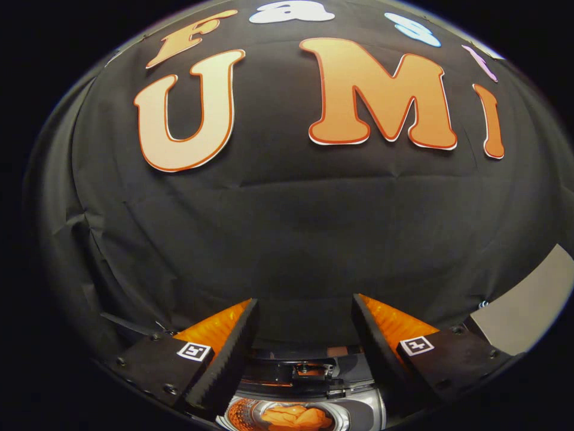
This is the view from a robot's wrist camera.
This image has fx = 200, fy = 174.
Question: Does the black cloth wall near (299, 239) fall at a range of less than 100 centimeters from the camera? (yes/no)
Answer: Yes

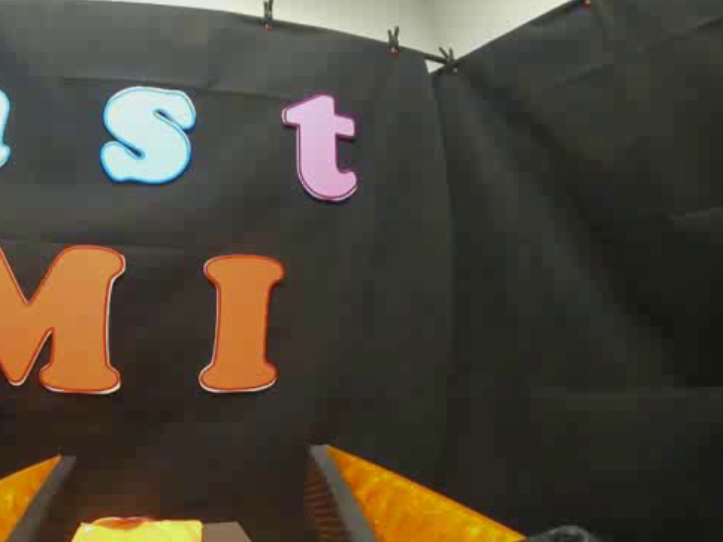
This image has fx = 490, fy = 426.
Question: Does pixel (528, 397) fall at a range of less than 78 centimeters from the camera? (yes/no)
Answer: No

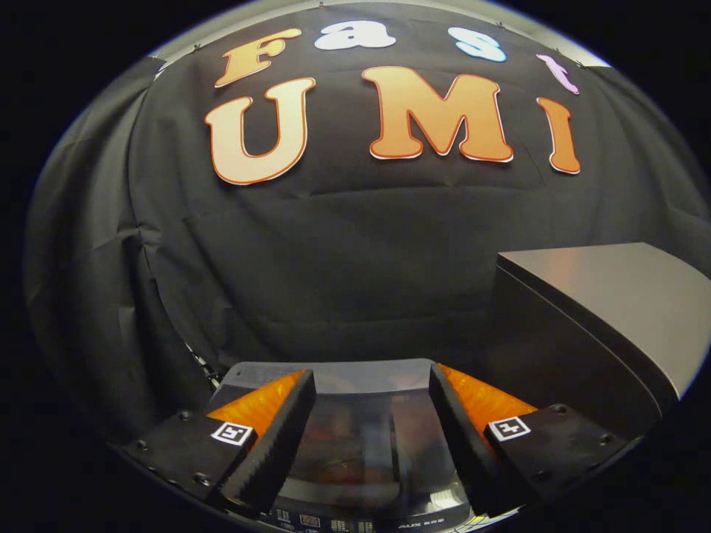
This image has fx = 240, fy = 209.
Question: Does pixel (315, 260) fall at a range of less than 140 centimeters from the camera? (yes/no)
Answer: Yes

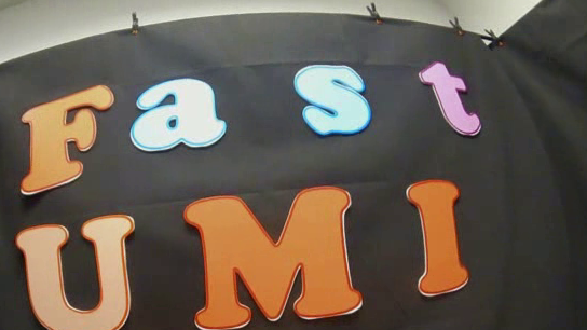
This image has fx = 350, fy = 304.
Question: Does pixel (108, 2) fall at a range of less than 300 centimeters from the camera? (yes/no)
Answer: Yes

